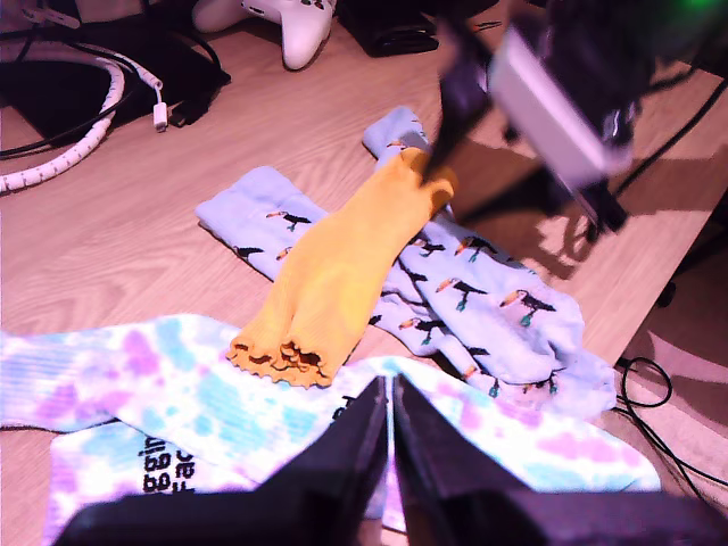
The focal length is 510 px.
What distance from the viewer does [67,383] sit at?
27.3cm

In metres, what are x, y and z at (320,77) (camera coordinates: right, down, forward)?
(-0.055, -0.213, 0.545)

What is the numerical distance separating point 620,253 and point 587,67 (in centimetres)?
20.7

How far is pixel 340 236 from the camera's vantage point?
13.71 inches

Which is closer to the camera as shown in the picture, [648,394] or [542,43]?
[542,43]

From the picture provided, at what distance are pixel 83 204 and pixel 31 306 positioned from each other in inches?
3.88

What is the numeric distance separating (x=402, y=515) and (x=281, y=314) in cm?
13.1

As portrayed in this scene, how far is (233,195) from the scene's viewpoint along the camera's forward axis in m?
0.378

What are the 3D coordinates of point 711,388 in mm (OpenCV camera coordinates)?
(816, 262, 1241)

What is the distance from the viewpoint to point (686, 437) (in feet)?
3.792

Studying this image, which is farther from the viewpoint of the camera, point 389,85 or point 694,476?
point 694,476

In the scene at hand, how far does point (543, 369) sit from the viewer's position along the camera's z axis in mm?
307

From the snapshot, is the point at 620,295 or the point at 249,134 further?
the point at 249,134

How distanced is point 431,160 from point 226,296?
0.559ft

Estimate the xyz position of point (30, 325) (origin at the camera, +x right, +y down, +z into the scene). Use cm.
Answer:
(-21.1, 2.9, 31.9)

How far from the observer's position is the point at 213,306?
34.0 cm

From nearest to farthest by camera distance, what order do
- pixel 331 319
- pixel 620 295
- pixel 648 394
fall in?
pixel 331 319, pixel 620 295, pixel 648 394

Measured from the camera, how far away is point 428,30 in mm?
597

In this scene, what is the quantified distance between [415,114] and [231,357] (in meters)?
0.327

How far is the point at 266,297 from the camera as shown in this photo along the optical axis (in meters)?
0.349

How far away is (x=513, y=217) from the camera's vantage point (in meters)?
0.423

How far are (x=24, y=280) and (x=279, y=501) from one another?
1.181ft

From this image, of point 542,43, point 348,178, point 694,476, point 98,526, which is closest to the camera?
point 98,526
